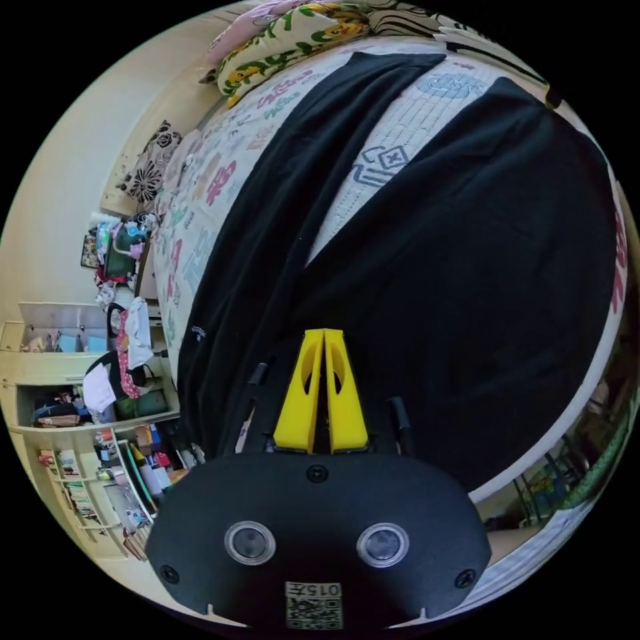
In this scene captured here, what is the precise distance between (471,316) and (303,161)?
0.281 metres

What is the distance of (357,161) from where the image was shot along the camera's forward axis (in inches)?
6.98

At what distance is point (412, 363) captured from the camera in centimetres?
15.3

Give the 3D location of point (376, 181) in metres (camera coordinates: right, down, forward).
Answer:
(0.061, -0.162, 0.167)

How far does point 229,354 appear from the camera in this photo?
10.20 inches

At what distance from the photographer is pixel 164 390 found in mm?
1964

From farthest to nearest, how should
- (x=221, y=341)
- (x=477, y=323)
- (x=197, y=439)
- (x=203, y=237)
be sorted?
(x=203, y=237) → (x=197, y=439) → (x=221, y=341) → (x=477, y=323)

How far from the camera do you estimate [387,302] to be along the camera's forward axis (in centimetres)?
16.4

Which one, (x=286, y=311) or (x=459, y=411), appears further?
(x=286, y=311)

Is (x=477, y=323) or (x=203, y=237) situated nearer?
(x=477, y=323)

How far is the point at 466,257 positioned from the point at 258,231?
10.38 inches

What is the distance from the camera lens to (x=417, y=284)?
149 millimetres

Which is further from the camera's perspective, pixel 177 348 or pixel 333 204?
pixel 177 348

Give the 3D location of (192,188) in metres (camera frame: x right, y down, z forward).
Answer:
(-0.567, -0.604, 0.561)

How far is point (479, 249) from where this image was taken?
11.7 cm

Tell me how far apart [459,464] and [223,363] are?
32.9 centimetres

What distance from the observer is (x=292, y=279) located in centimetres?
20.9

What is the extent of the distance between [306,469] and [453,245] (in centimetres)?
18.4

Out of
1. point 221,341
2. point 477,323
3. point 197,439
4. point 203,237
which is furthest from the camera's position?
point 203,237

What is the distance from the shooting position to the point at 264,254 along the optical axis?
22.7 cm

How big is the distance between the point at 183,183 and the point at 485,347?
4.577 ft

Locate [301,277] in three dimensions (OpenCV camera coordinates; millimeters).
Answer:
(-24, -56, 208)

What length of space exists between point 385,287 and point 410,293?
24mm
